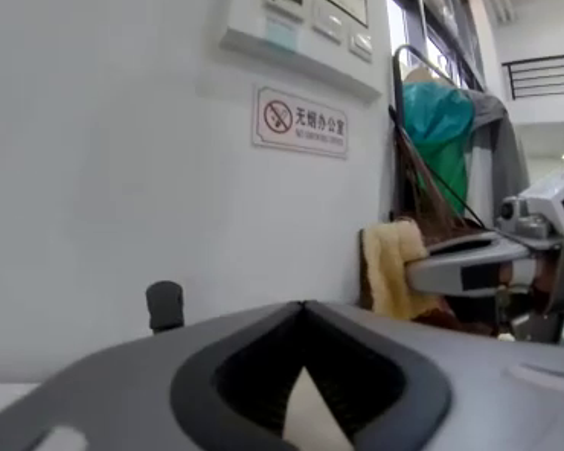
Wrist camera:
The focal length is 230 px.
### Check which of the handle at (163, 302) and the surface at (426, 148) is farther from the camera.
surface at (426, 148)

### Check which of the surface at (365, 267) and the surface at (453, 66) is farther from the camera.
surface at (453, 66)

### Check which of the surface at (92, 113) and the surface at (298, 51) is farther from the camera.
surface at (298, 51)

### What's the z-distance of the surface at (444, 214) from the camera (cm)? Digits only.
47.8

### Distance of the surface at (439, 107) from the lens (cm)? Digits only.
53.8

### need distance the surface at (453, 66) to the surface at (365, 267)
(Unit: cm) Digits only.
248.9

